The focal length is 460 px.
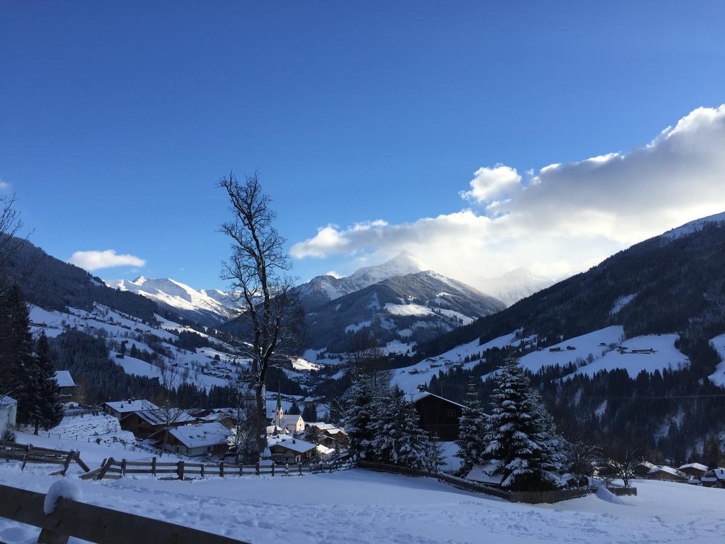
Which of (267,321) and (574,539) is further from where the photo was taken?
(267,321)

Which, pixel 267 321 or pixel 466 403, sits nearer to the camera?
pixel 267 321

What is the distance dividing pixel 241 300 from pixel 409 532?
13160mm

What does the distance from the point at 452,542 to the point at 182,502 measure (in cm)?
685

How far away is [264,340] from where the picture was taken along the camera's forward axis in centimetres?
2048

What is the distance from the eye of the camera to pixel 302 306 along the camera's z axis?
20969 mm

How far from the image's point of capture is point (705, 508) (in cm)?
2750

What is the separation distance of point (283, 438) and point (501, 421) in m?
59.5

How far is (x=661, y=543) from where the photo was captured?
1370cm

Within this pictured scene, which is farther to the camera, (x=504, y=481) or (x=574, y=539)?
(x=504, y=481)

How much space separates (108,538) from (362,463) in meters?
31.2

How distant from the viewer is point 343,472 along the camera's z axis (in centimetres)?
2823

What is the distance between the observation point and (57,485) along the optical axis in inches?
164

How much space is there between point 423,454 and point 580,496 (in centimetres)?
1041

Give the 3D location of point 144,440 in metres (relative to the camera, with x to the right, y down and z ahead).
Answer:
(-37.30, 28.74, 78.56)

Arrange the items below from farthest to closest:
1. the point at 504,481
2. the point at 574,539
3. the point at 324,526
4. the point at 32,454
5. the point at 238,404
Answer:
the point at 238,404 → the point at 504,481 → the point at 32,454 → the point at 574,539 → the point at 324,526

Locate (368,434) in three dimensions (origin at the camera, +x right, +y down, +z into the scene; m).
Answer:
(0.47, 12.05, 34.16)

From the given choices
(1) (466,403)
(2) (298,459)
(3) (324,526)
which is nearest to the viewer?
(3) (324,526)

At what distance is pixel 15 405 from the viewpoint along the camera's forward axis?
40500 millimetres

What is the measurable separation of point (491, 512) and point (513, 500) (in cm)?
828

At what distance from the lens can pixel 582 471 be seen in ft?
152

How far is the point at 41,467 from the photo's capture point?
61.4 feet

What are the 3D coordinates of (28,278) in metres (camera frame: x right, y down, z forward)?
(-12.38, 0.24, 17.06)
